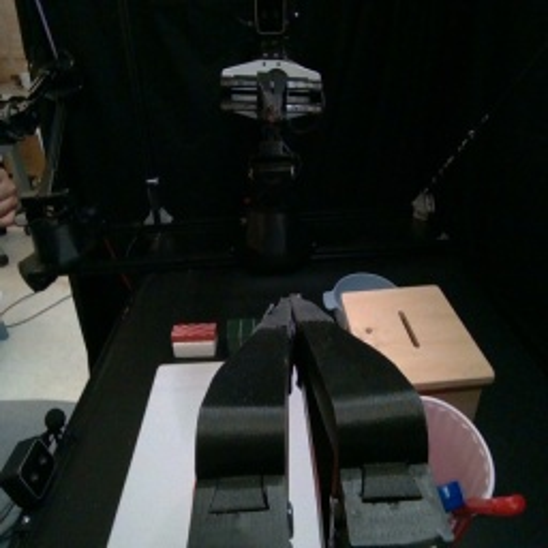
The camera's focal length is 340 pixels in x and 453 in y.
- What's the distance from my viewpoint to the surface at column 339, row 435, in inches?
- Its depth is about 2.8 inches.
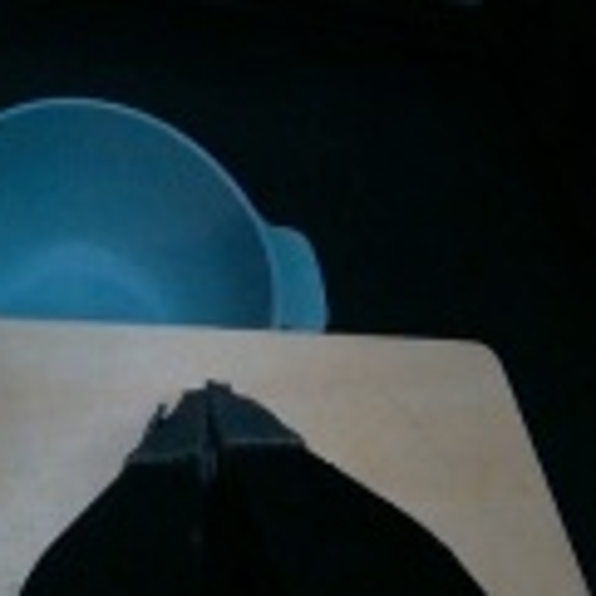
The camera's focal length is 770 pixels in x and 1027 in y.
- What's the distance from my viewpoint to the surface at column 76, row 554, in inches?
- Its depth is about 3.4 inches.
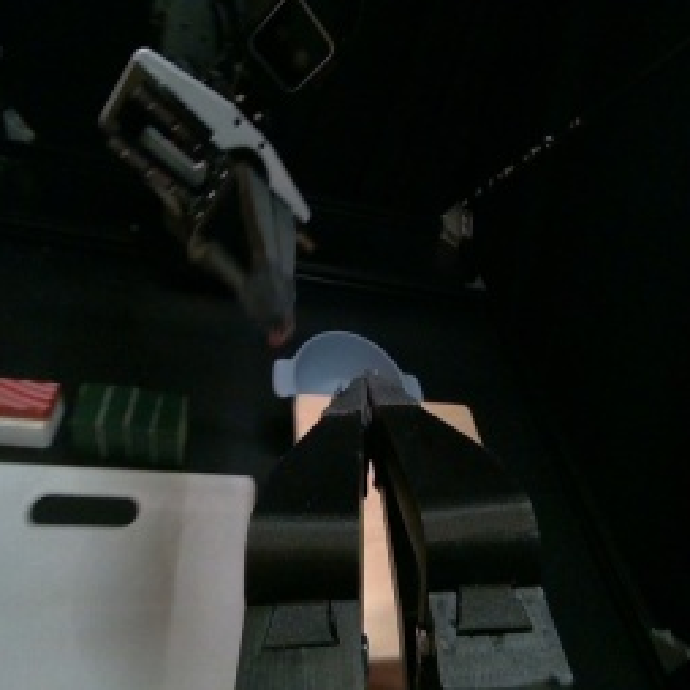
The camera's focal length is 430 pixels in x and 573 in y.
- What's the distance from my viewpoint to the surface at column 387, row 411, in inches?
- Its depth is about 4.3 inches.
